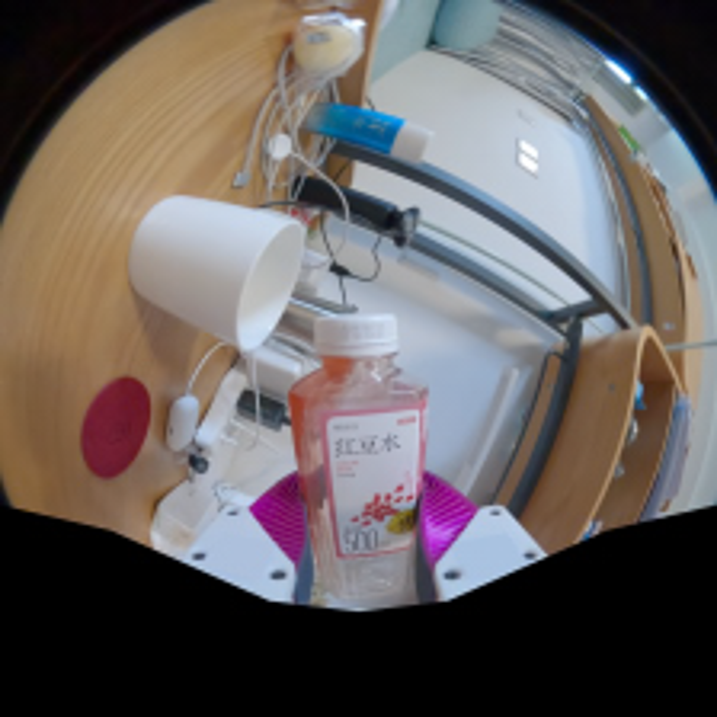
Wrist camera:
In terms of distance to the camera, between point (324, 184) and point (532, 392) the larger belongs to point (532, 392).
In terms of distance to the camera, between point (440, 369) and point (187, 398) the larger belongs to point (440, 369).
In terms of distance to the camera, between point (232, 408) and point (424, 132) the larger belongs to point (232, 408).
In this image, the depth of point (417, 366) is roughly 469 mm.
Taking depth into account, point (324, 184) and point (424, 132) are 132 mm apart.
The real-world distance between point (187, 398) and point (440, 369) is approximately 390 mm.
